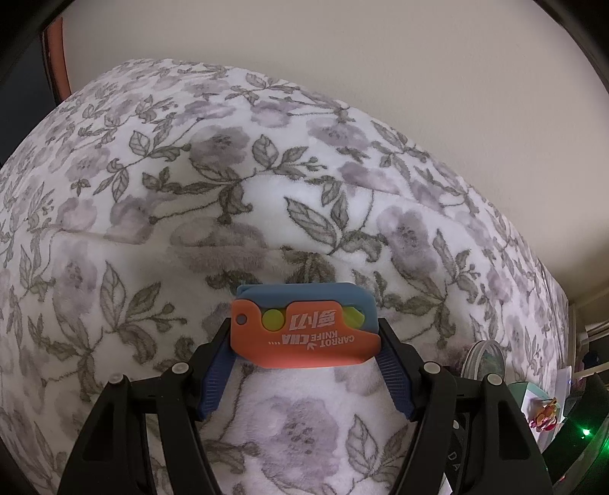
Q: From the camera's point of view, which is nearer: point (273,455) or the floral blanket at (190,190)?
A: Point (273,455), by the look of it.
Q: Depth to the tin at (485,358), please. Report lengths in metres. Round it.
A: Depth: 0.14 metres.
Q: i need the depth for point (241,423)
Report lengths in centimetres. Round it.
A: Estimated at 12 centimetres.
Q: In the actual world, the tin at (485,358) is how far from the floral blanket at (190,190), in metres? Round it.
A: It's about 0.30 metres.
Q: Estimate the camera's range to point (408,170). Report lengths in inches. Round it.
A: Roughly 10 inches from the viewpoint.
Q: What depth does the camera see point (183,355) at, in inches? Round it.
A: About 5 inches from the camera.
